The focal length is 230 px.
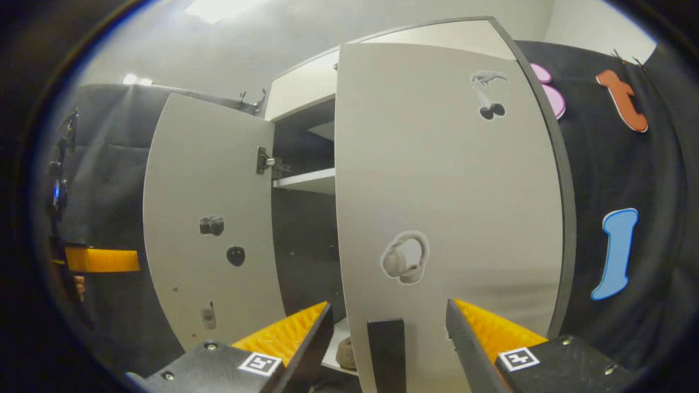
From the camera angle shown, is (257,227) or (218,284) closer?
(218,284)

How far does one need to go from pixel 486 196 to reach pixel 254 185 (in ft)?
1.275

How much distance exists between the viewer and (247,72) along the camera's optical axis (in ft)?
3.105

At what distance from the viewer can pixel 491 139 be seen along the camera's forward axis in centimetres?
19.2

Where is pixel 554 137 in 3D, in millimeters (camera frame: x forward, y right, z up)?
(181, 234, 86)

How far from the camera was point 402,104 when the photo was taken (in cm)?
20.2

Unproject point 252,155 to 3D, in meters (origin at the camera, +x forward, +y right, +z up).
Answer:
(0.418, -0.194, 0.092)

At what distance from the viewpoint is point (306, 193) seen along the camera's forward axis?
1.848 feet

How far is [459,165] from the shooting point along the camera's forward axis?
19.3 centimetres

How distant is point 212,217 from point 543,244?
460mm

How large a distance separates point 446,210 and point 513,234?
0.078m

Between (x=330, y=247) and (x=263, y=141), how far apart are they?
1.179ft

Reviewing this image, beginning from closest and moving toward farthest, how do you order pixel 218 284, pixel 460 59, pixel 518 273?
pixel 518 273 < pixel 460 59 < pixel 218 284

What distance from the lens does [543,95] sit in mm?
190

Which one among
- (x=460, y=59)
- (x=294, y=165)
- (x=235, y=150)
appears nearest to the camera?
(x=460, y=59)

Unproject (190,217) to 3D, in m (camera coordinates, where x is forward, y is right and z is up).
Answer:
(0.295, -0.252, -0.032)

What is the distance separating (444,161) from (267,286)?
0.399 metres

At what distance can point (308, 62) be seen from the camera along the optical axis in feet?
1.430

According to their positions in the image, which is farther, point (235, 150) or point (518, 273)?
point (235, 150)

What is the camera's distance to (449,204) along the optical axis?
191 mm

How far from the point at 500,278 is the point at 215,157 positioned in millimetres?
452

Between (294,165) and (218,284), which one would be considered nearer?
(218,284)

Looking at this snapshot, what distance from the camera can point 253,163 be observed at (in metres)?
0.419
